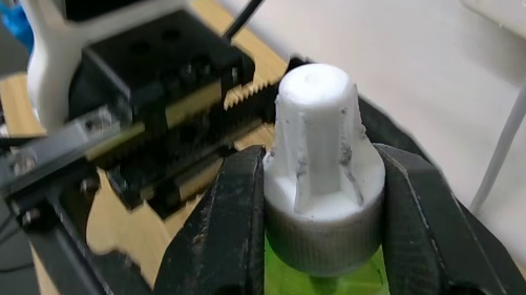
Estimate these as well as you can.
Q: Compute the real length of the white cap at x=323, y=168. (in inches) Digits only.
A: 1.7
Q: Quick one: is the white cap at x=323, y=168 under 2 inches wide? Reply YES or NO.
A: YES
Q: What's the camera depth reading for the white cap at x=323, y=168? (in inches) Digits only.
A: 3.0
